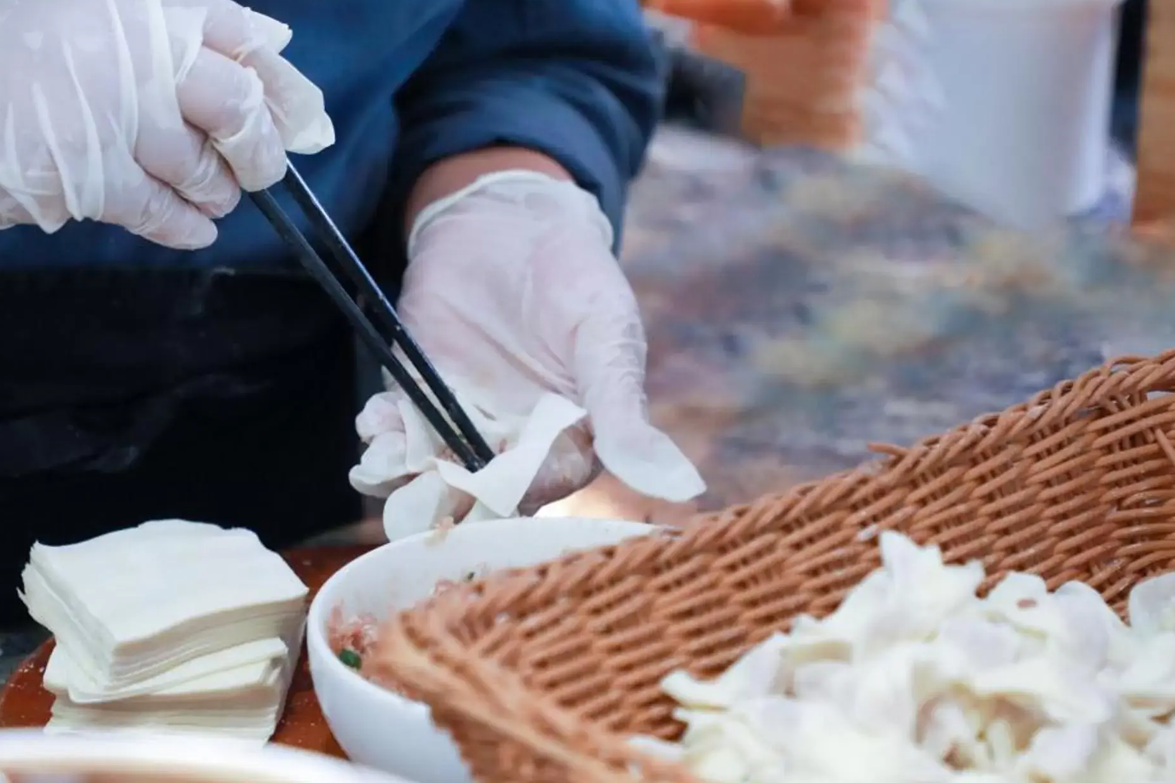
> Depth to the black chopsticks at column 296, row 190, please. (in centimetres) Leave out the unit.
96.2
